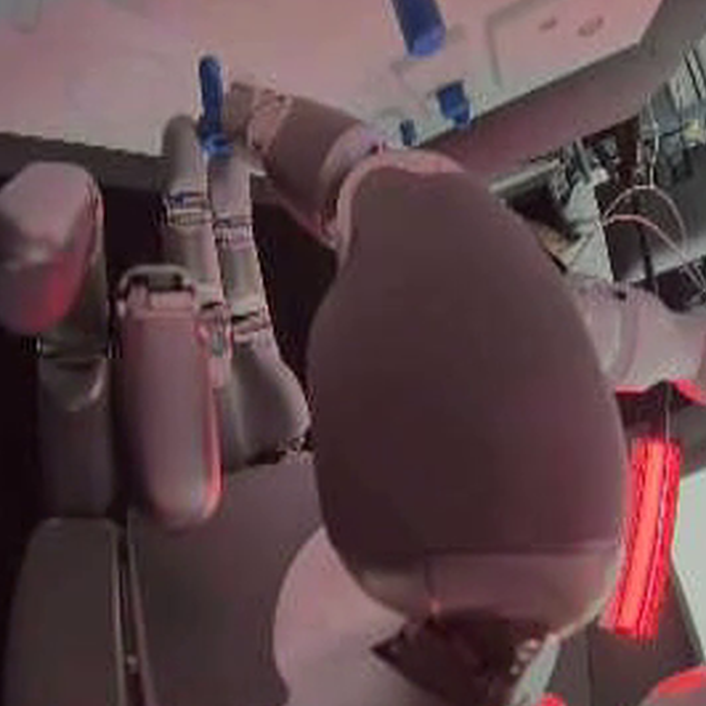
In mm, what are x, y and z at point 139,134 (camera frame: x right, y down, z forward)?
(-131, -103, 172)

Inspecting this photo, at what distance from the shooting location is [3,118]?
102 mm

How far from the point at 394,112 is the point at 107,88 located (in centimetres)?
21.8

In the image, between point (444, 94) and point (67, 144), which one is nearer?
point (67, 144)

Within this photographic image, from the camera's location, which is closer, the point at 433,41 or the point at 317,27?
the point at 433,41

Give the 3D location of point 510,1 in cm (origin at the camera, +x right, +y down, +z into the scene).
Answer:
(10.2, -16.0, 15.7)

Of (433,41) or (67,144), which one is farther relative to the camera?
(67,144)

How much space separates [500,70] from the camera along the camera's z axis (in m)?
0.235

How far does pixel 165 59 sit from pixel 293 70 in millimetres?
75

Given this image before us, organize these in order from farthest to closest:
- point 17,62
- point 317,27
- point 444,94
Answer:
point 444,94 → point 317,27 → point 17,62

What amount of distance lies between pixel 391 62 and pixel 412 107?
7.5cm

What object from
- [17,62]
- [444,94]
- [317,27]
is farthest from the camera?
[444,94]

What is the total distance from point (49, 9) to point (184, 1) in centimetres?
5.5

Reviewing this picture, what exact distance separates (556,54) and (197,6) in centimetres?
27.7

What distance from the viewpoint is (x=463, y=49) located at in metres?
0.196

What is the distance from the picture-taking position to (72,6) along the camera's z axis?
75 mm

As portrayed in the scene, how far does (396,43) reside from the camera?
0.575 feet

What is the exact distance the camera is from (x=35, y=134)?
0.410ft

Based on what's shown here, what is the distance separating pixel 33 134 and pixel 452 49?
0.856 ft

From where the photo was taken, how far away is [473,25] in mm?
173

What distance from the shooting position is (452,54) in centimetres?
19.8

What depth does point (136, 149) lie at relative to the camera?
0.616 feet

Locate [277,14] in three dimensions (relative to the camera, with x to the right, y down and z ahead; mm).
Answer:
(-32, -121, 126)
